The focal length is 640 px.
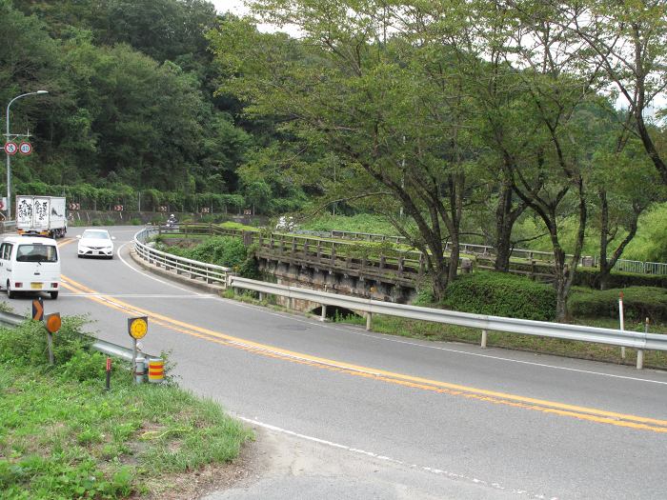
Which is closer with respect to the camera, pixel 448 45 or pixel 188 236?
pixel 448 45

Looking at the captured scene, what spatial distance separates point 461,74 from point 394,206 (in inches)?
221

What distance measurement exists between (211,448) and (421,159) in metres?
13.1

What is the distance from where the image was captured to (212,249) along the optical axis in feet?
141

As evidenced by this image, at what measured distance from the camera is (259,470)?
6.50 m

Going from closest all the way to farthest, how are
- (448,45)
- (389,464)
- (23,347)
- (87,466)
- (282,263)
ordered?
(87,466), (389,464), (23,347), (448,45), (282,263)

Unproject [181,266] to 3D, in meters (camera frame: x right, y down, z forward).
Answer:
(-7.43, 0.79, 31.11)

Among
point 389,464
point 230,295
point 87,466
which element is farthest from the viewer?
point 230,295

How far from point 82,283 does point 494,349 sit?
1718 centimetres

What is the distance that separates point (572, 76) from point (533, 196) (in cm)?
336

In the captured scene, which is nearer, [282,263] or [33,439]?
[33,439]

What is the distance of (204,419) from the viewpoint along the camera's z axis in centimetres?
746

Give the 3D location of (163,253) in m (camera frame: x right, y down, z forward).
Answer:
(-8.76, 0.20, 32.78)

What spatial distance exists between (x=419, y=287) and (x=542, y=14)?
454 inches

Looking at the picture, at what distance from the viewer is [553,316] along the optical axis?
57.5 ft

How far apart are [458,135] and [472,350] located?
6475 mm

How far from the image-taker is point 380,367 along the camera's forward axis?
1208 centimetres

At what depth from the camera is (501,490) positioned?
6082mm

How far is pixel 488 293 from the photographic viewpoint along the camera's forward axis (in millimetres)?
18562

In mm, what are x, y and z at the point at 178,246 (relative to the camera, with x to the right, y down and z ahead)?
(-12224, -301, 50250)

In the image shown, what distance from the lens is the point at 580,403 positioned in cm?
959

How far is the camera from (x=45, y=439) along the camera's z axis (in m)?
6.26

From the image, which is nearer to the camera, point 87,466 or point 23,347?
point 87,466
